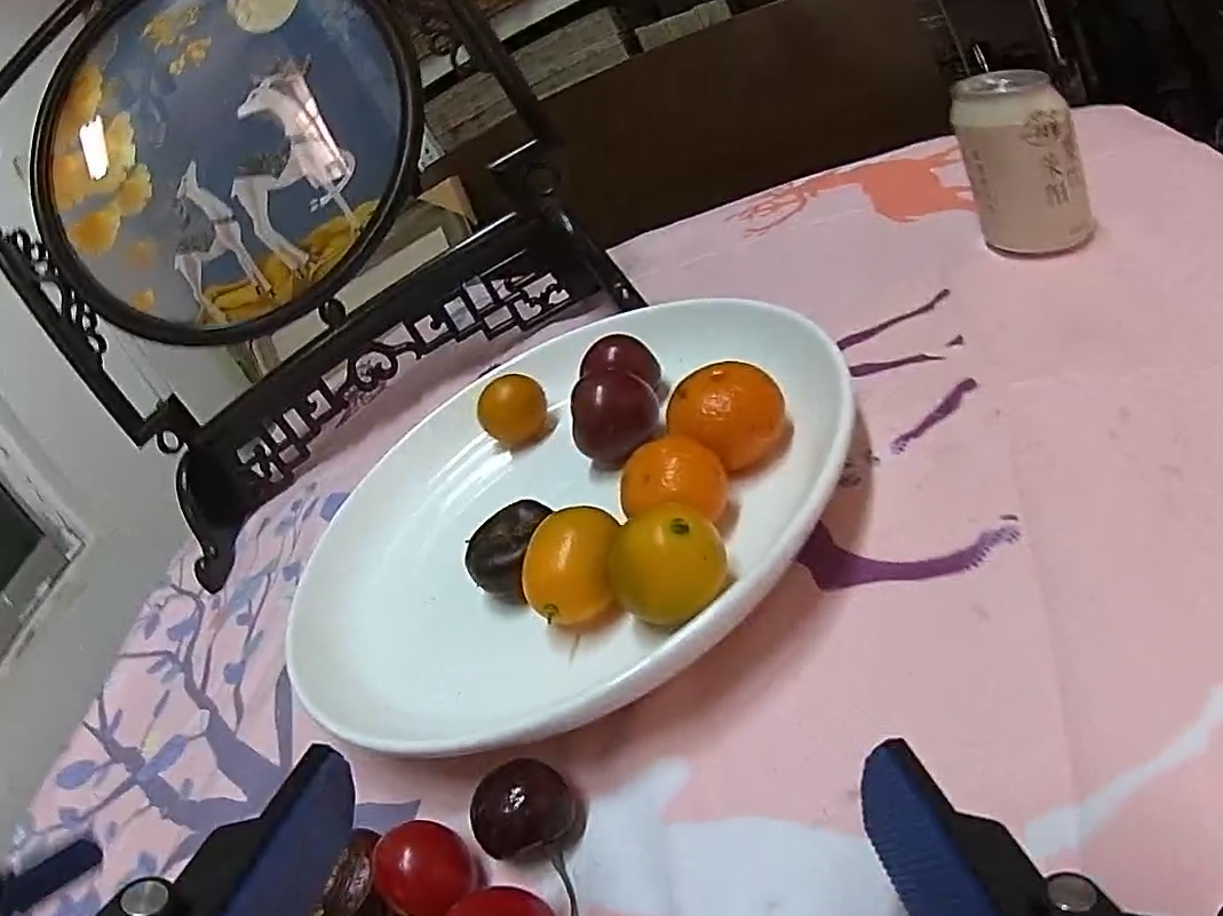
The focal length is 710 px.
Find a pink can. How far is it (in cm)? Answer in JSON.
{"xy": [1024, 164], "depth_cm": 25.1}
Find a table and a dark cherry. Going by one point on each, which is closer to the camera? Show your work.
Table: pixel (1196, 524), depth ≈ 15.0 cm
Dark cherry: pixel (526, 810), depth ≈ 18.0 cm
Compare the depths: 15.0 < 18.0
Closer to the camera: table
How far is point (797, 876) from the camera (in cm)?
15.3
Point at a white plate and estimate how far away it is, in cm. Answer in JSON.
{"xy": [395, 661], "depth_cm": 28.0}
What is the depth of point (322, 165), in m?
0.401
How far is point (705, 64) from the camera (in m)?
0.876
